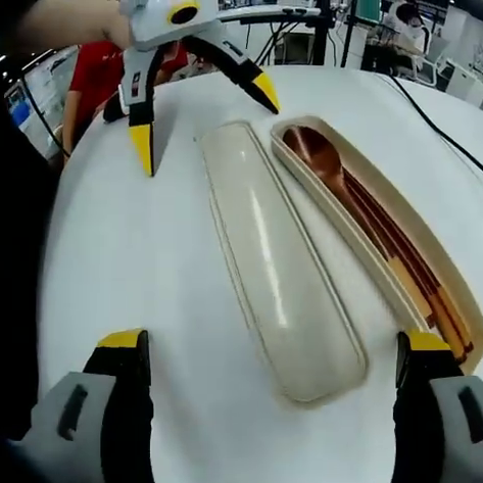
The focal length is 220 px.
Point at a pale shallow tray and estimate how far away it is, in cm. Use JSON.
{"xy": [296, 319], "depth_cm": 11.8}
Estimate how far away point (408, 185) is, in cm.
16.5
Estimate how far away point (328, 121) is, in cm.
20.7
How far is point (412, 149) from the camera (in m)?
0.190
